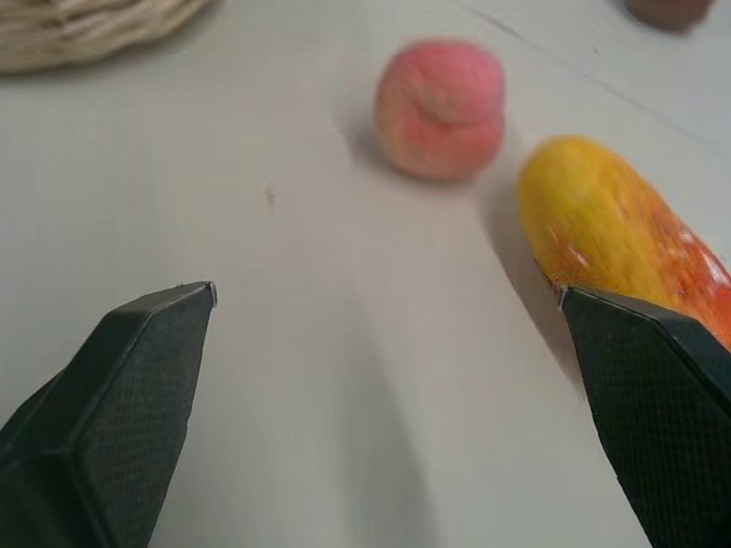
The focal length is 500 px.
the point at column 385, row 419/the point at column 682, row 36 farther from lens: the point at column 682, row 36
direct distance the point at column 574, row 169–the point at column 352, row 502: 140 mm
the point at column 391, row 406 depth estimate: 163 mm
the point at column 645, row 226-the point at column 352, row 502 closer to camera: the point at column 352, row 502
est. distance the point at column 645, row 226 to the point at column 682, row 36: 287 mm
the point at column 133, row 342 depth (from camera): 66 mm
